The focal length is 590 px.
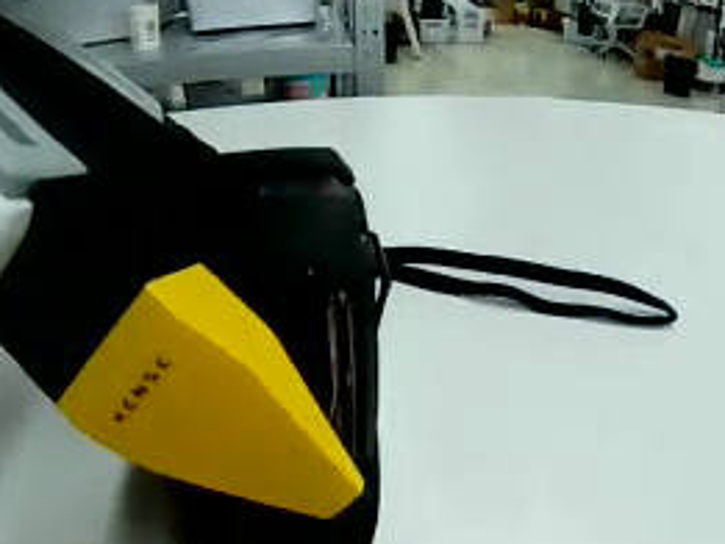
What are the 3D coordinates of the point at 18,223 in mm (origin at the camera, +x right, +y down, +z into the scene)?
(-47, -7, 71)

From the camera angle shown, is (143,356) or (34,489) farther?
(34,489)

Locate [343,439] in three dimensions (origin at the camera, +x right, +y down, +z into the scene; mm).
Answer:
(-3, 32, 108)

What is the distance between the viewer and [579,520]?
0.14 metres

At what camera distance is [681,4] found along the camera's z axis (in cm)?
383.6

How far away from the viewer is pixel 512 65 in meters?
4.00

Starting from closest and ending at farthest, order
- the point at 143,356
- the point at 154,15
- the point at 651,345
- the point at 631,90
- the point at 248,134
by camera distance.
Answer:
the point at 143,356 < the point at 651,345 < the point at 248,134 < the point at 154,15 < the point at 631,90

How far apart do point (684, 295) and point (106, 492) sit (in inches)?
9.38

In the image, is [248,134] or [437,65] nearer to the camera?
[248,134]

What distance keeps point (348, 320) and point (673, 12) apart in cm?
503.2

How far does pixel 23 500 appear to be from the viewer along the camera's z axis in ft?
0.46

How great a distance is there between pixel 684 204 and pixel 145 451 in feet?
1.10

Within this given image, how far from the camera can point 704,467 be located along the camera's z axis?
0.15 m

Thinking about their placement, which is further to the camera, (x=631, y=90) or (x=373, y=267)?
(x=631, y=90)

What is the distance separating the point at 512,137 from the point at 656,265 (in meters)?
0.18

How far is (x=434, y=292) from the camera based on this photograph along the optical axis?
9.22 inches

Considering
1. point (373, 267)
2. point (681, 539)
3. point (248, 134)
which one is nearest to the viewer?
point (373, 267)

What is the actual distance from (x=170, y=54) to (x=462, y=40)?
407.4cm

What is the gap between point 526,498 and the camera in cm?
14.8

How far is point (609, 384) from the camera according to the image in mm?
187

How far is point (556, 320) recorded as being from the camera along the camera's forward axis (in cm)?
21.8

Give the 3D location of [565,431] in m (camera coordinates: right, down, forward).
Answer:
(0.063, 0.048, 0.169)

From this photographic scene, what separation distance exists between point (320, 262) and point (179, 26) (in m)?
1.24
